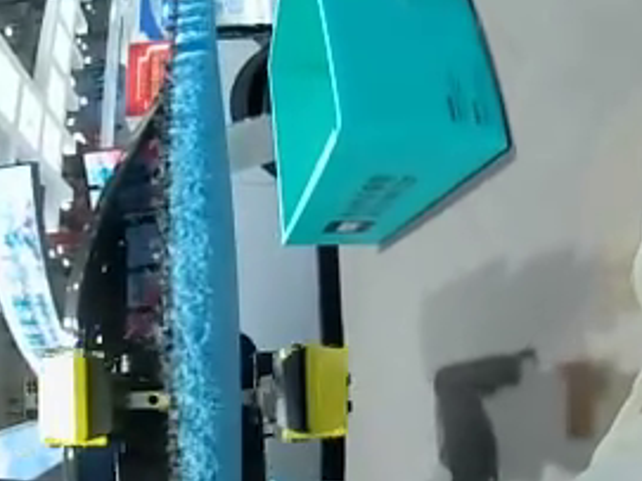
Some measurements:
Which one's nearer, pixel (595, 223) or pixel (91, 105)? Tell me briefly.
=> The closer one is pixel (595, 223).
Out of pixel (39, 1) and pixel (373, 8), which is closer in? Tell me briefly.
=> It looks like pixel (373, 8) is nearer.
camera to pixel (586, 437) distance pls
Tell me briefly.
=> About 10.7 inches from the camera.
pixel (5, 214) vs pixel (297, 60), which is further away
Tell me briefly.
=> That would be pixel (5, 214).
